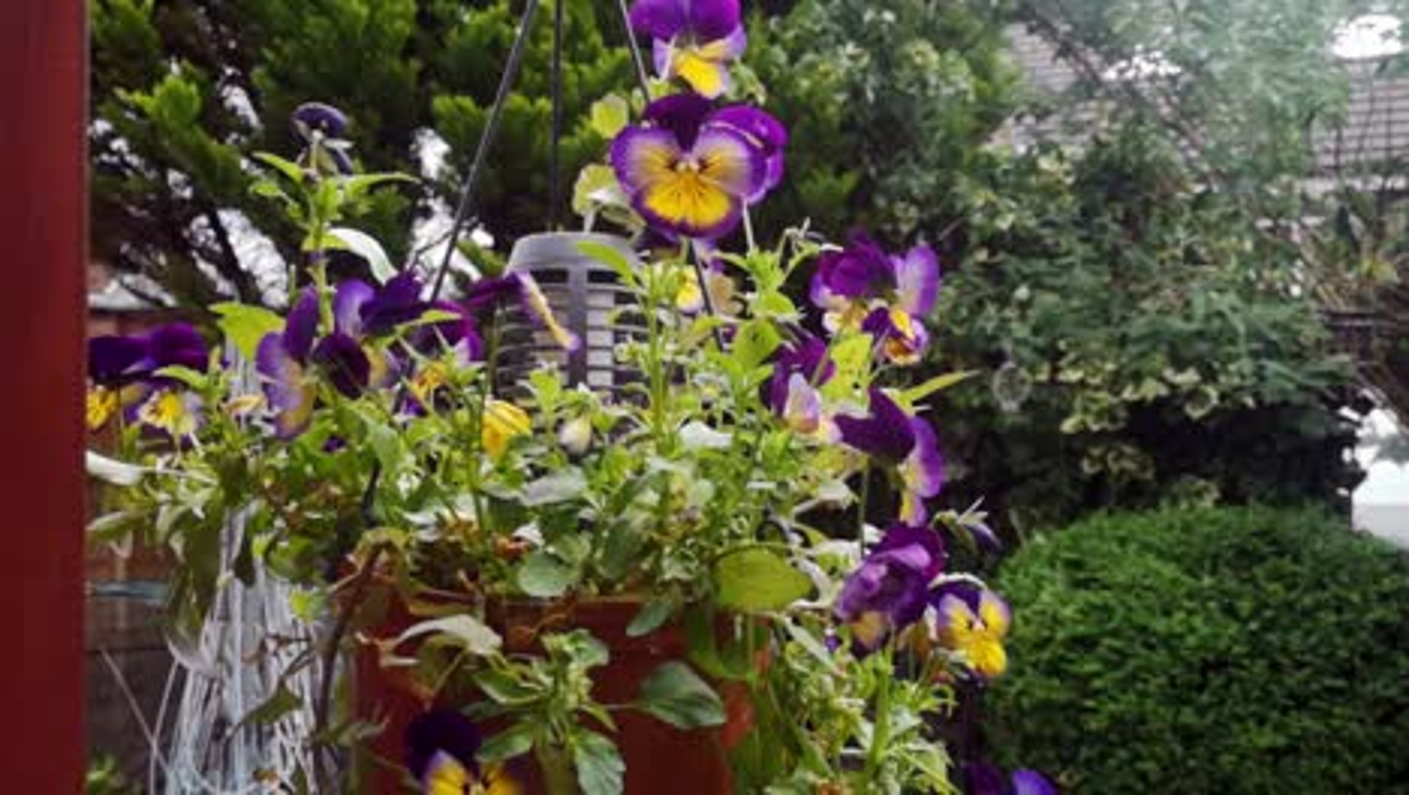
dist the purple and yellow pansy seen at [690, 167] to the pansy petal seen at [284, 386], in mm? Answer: 177 mm
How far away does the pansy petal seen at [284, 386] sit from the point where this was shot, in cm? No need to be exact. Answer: 87 cm
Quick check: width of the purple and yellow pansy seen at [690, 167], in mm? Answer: 51 mm
